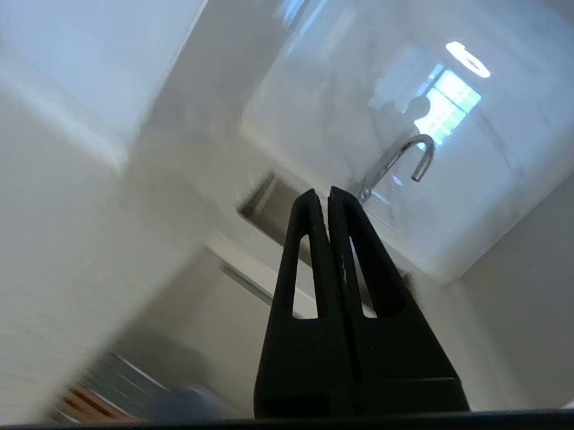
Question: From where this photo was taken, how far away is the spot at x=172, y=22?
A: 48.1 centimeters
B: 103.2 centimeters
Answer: A

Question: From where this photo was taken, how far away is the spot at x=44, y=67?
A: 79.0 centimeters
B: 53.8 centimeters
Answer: B

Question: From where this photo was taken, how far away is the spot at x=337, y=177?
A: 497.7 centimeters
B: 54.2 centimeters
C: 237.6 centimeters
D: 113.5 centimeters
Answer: D

